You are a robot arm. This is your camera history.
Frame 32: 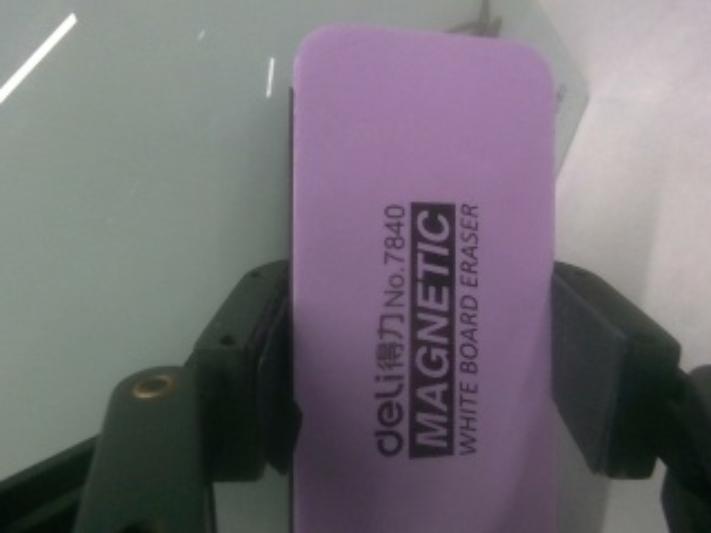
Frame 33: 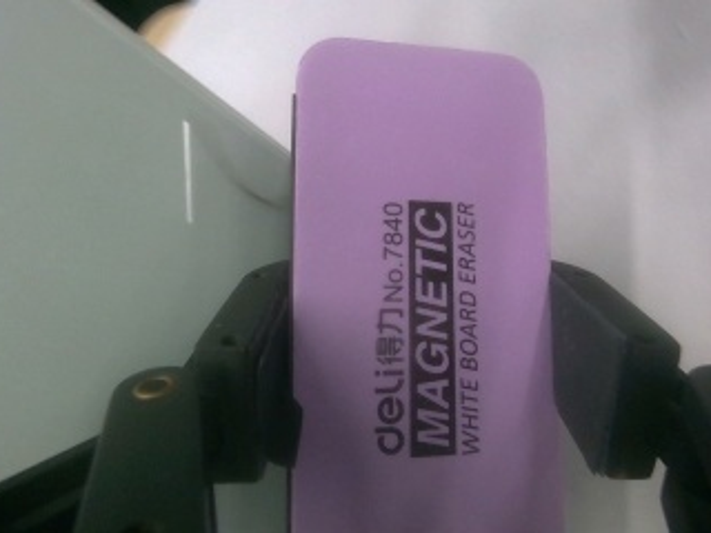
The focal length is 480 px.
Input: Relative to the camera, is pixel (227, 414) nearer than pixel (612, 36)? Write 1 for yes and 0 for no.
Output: 1
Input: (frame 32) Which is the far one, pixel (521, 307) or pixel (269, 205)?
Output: Pixel (269, 205).
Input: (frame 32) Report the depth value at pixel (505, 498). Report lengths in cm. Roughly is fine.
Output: 8 cm.
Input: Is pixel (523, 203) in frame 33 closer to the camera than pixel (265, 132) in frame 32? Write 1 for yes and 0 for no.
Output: 1
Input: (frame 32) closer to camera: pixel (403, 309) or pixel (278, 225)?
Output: Pixel (403, 309).
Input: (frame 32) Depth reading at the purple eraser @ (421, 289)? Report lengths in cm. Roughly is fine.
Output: 8 cm.
